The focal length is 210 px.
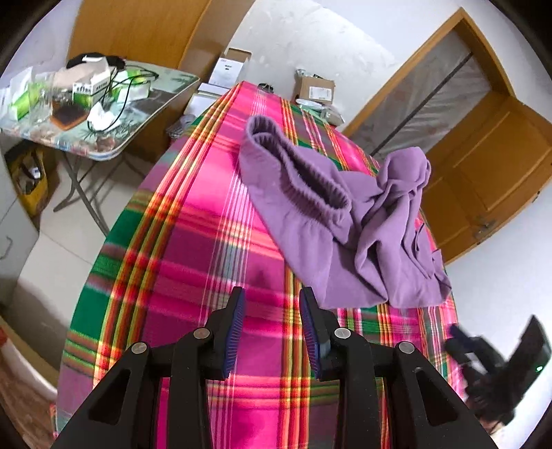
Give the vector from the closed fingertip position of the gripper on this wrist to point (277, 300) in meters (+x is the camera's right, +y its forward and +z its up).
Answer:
(0.003, 0.056, -0.022)

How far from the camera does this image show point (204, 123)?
0.873 feet

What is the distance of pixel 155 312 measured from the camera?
12.9 cm

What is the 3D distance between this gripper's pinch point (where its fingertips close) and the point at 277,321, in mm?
59

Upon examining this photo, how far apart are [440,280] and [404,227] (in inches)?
13.02

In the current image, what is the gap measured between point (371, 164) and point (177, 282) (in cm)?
60.5

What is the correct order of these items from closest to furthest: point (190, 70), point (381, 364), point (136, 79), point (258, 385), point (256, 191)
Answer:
point (381, 364)
point (258, 385)
point (256, 191)
point (136, 79)
point (190, 70)

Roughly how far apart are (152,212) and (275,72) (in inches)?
51.67

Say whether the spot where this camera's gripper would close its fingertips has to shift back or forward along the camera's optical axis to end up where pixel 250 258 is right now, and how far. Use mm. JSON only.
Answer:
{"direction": "forward", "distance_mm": 65}

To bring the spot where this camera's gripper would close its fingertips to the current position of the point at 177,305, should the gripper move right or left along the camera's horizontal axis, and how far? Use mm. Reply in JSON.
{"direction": "left", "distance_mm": 72}

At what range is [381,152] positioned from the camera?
1.62 metres

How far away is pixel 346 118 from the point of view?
1198 millimetres

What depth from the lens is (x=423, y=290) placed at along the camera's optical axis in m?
0.34

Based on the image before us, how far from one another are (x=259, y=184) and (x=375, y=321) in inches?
8.61

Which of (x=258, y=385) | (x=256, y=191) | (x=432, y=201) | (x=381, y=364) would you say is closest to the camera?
(x=381, y=364)

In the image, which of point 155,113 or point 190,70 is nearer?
point 155,113

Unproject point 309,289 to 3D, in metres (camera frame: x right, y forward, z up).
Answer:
(0.019, 0.116, -0.029)

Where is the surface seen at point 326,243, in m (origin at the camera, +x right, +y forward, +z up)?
(0.055, 0.221, -0.006)

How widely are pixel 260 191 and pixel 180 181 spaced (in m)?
0.09

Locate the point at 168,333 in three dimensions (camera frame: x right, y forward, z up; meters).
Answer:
(-0.075, 0.127, -0.068)

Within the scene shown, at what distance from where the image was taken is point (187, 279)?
15.5 cm

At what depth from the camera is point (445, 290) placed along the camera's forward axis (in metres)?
0.39

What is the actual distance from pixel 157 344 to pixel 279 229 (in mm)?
157

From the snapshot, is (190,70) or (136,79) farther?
(190,70)

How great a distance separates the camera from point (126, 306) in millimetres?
119

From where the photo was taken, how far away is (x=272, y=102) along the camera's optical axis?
44.8 cm

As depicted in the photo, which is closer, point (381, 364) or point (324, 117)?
point (381, 364)
